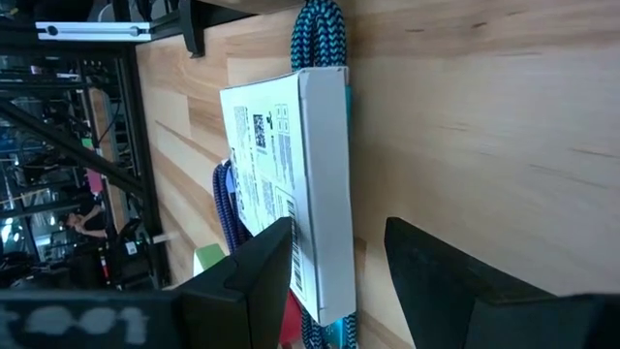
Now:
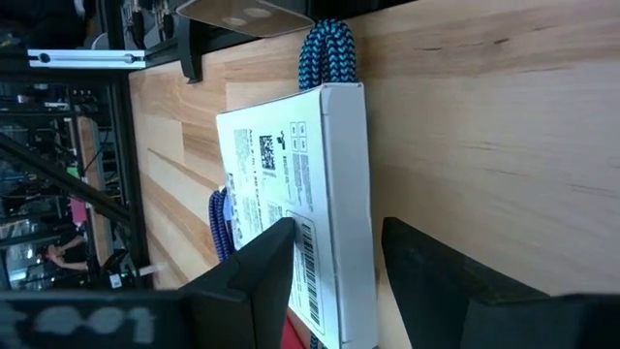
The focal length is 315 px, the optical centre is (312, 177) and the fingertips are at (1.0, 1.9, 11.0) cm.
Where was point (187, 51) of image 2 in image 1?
[189, 26]
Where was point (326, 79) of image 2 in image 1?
[318, 58]
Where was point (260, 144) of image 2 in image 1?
[253, 123]
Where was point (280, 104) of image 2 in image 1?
[268, 85]
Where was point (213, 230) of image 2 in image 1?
[217, 201]
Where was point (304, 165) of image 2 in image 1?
[287, 145]
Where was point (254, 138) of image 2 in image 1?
[249, 116]
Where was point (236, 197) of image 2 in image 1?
[238, 170]
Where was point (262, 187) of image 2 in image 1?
[256, 163]
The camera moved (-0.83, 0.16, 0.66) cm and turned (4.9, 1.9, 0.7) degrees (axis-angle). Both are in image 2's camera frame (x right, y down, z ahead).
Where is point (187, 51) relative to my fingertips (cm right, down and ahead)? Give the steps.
In image 1: (189, 26)
Lens distortion: small
Without the rotation = (189, 26) rotated by (-4.9, -1.9, -0.7) degrees = (180, 58)
Parallax in x = 180 − 187 = -7 px, too small to triangulate
Depth ≈ 23.4 cm
Right of the camera = (x − centre x) × depth / focal length = (187 − 312) × 23.4 / 315 = -9.3 cm
Down from the camera = (y − centre y) × depth / focal length = (51 − 177) × 23.4 / 315 = -9.4 cm
From the fingertips = (right, down, depth) − fingertips = (-9.3, -9.4, 23.4) − (1.0, 1.9, 11.0) = (-10.3, -11.3, 12.4) cm
Would closing now pinch that exact spot? no
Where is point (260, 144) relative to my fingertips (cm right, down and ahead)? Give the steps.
In image 1: (253, 123)
Lens distortion: small
Without the rotation = (253, 123) rotated by (-4.9, -1.9, -0.7) degrees = (242, 151)
Parallax in x = 242 − 260 = -18 px
Pixels from centre = 242 − 312 = -70 px
Depth = (focal length × move right − pixels from centre × move ahead) / parallax = (315 × (-0.83) − (-70) × 0.66) / (-18) = (-261.45 − (-46.2)) / (-18) = -215.25 / (-18) = 12.0 cm
Right of the camera = (x − centre x) × depth / focal length = (260 − 312) × 12.0 / 315 = -2.0 cm
Down from the camera = (y − centre y) × depth / focal length = (144 − 177) × 12.0 / 315 = -1.3 cm
From the fingertips = (right, down, depth) − fingertips = (-2.0, -1.3, 12.0) − (1.0, 1.9, 11.0) = (-3.0, -3.2, 1.0) cm
Would closing now pinch that exact spot? no
